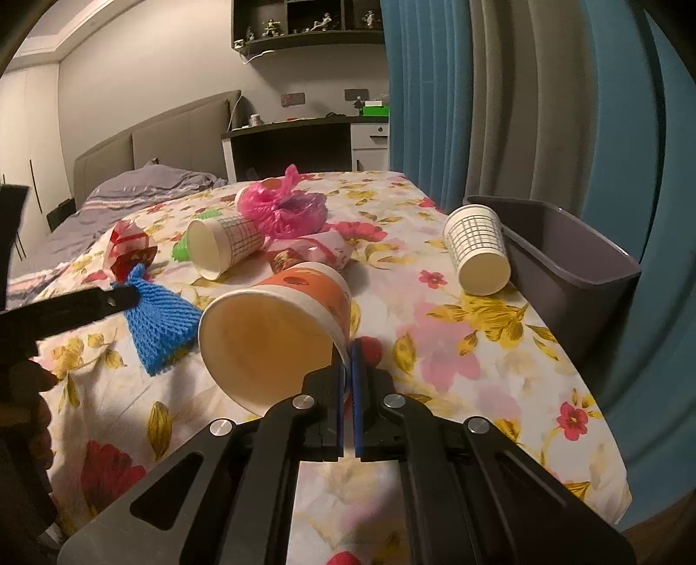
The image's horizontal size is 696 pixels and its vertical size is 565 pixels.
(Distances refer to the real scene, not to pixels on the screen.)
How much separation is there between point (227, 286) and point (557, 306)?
0.328 m

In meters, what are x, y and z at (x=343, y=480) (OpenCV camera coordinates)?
(-0.001, 0.102, 0.112)

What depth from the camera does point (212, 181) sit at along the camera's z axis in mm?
1344

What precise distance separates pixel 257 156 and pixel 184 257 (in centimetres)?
152.2

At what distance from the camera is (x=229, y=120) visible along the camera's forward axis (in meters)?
1.413

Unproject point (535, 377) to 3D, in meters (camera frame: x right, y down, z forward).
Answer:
(0.138, 0.068, 0.151)

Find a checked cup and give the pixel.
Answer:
(479, 248)

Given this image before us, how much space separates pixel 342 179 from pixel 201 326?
21.95 inches

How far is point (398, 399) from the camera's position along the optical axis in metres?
0.081

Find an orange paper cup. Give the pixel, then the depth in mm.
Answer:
[279, 330], 152 mm

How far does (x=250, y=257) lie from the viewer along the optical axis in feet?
1.002

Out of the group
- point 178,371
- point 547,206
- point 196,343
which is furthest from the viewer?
point 547,206

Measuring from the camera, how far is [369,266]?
279mm

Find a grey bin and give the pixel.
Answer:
(579,270)

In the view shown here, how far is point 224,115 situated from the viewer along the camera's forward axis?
1377 millimetres

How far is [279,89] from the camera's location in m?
1.511

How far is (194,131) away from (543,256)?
1.936 metres

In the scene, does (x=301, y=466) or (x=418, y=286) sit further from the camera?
(x=418, y=286)

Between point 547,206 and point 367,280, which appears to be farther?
point 547,206

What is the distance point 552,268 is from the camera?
0.193 metres
